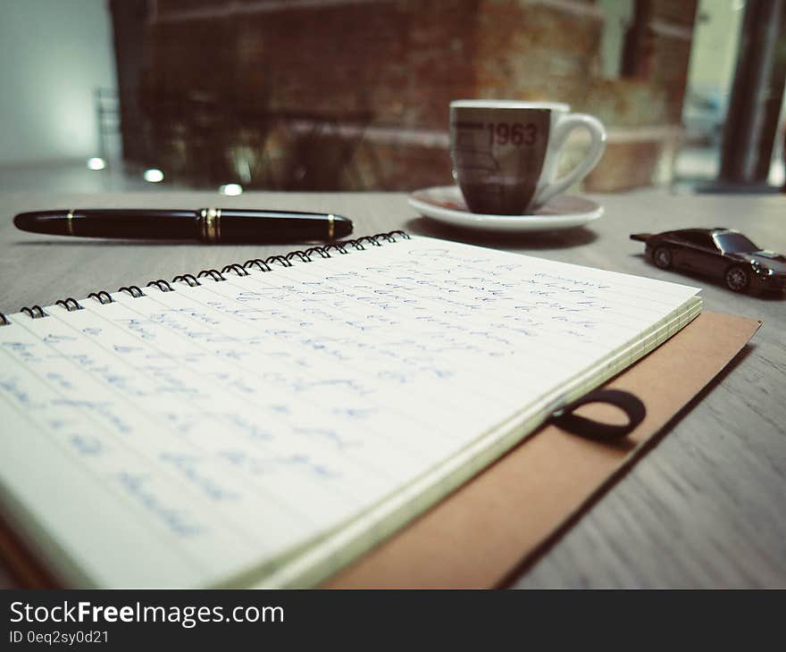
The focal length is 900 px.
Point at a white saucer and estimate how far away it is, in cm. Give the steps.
Pixel: (532, 221)
Edges: (409, 204), (597, 218)
Size in the image = sqrt((597 - 409)^2 + (218 - 204)^2) = 189 px
Actual size ≈ 10.1 cm
Depth = focal length * actual size / size in the image = 900 * 10.1 / 189 = 48.1 cm
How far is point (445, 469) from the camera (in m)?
0.249
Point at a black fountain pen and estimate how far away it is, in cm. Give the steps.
Pixel: (188, 224)
Edges: (13, 221), (351, 227)
Size in the image = sqrt((351 - 13)^2 + (227 - 221)^2) = 338 px
Actual size ≈ 16.3 cm
Depth = focal length * actual size / size in the image = 900 * 16.3 / 338 = 43.4 cm
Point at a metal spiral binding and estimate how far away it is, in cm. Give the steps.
Pixel: (225, 270)
Edges: (0, 320), (407, 234)
Size in the image = sqrt((407 - 0)^2 + (320 - 234)^2) = 416 px
Actual size ≈ 16.5 cm
Depth = focal length * actual size / size in the image = 900 * 16.5 / 416 = 35.7 cm
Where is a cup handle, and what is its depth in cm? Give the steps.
Pixel: (584, 162)
Edges: (544, 203), (591, 115)
Size in the image = sqrt((591 - 544)^2 + (203 - 115)^2) = 100 px
Actual size ≈ 5.2 cm
Depth = focal length * actual size / size in the image = 900 * 5.2 / 100 = 46.8 cm
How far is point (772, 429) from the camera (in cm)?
28.5
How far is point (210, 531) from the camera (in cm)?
22.8
